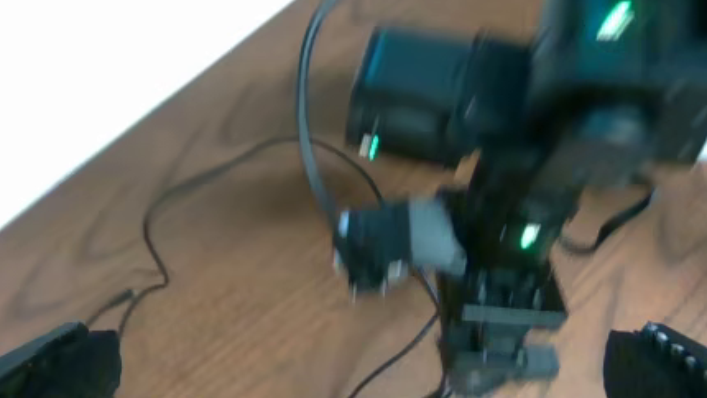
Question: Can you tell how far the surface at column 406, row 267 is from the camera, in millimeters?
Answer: 312 mm

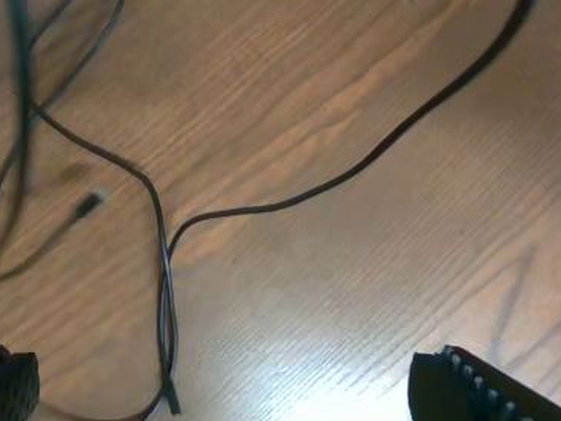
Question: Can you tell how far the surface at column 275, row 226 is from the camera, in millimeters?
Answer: 402 mm

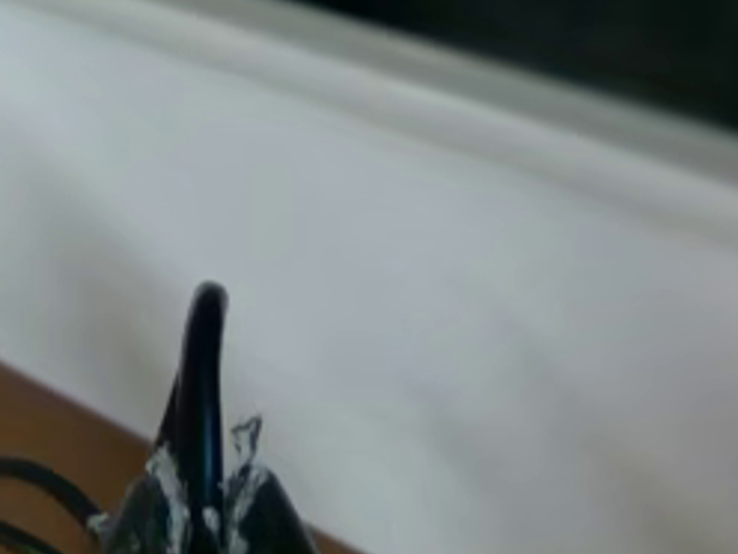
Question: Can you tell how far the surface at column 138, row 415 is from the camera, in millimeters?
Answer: 747 mm

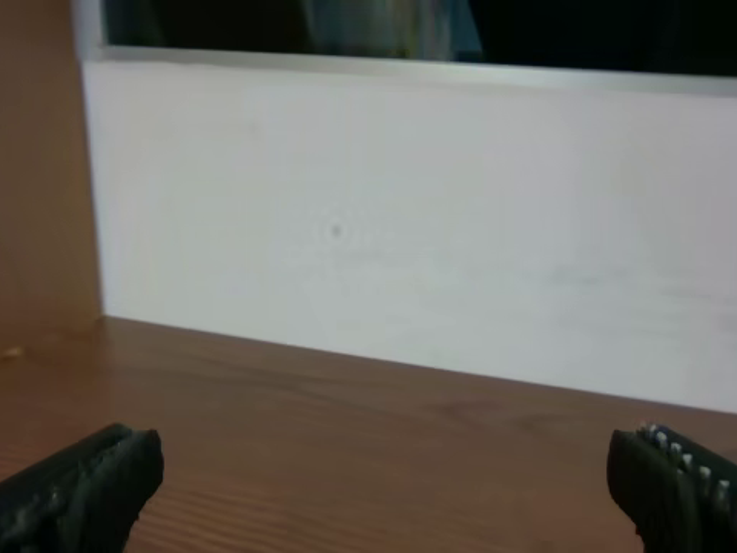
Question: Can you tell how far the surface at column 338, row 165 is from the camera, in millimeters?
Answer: 620 mm

